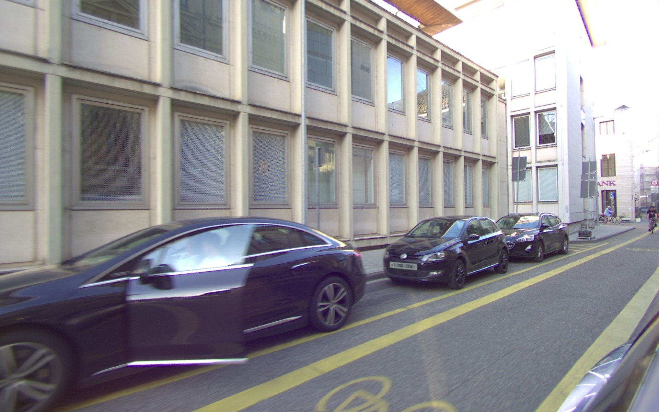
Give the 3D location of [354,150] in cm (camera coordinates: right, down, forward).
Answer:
(111, -184, 1281)

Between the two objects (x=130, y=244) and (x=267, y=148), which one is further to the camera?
(x=267, y=148)

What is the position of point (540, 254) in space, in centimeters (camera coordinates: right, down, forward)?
(636, 150, 1009)

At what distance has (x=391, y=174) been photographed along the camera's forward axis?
13442mm

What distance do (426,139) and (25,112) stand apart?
1305 cm

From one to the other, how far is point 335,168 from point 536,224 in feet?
21.8

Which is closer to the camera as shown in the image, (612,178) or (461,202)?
(461,202)

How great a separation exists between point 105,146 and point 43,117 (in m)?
5.81

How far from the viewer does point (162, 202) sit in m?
7.58

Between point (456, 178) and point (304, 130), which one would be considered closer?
point (304, 130)

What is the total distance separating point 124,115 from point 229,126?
237 centimetres

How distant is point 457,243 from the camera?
701cm

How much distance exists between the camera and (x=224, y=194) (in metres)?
8.86

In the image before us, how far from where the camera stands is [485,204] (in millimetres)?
18535

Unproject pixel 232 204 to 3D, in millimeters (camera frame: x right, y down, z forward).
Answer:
(-2442, 58, 9028)

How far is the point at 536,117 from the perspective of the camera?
66.3 feet

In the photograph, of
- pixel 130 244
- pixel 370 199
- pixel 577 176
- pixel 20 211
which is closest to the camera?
pixel 130 244

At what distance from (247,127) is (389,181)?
6314 millimetres

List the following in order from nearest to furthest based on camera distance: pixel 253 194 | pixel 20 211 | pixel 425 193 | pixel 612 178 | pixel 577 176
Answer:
pixel 20 211, pixel 253 194, pixel 425 193, pixel 577 176, pixel 612 178

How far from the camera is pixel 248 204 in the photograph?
29.7 ft

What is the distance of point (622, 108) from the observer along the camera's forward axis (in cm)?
3838

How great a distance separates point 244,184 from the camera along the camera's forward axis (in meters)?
8.89

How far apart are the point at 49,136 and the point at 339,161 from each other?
768 cm
